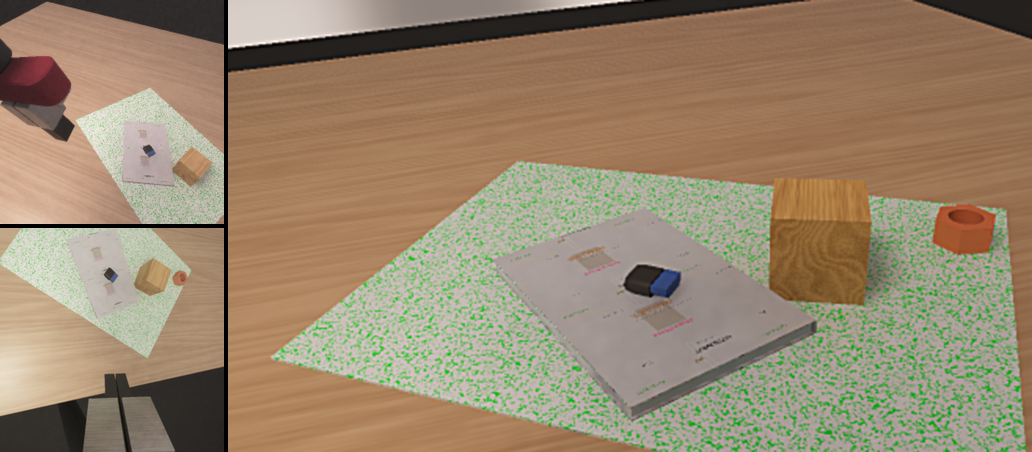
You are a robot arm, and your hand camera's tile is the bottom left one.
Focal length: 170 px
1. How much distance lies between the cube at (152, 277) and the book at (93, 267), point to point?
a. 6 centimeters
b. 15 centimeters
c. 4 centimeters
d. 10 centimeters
b
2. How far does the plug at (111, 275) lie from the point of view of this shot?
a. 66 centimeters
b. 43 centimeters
b
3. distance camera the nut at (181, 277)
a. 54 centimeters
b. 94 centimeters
a
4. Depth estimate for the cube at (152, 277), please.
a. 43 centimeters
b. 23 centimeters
a
